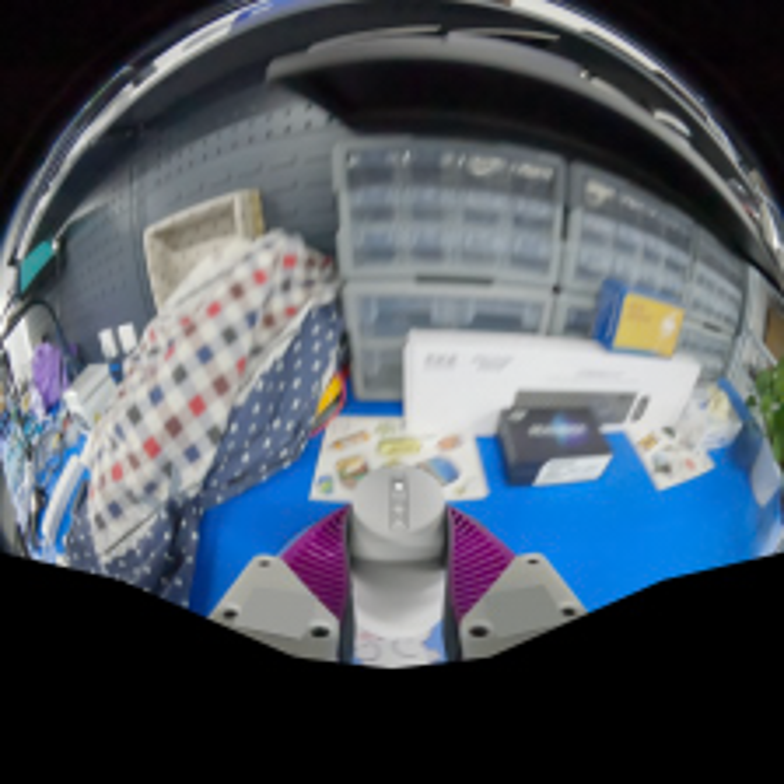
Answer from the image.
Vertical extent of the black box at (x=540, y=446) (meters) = 0.05
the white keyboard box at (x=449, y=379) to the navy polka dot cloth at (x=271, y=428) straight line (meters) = 0.22
